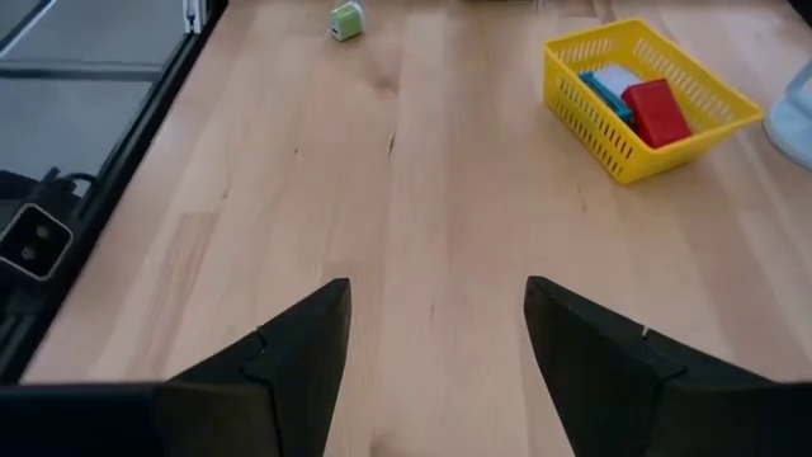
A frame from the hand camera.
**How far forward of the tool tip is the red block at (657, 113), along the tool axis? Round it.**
about 0.27m

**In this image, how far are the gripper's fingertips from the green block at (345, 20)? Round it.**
about 0.44m

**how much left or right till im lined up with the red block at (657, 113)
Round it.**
right by 0.21m

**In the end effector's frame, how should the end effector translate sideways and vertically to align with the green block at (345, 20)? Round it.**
left by 0.08m; up by 0.11m

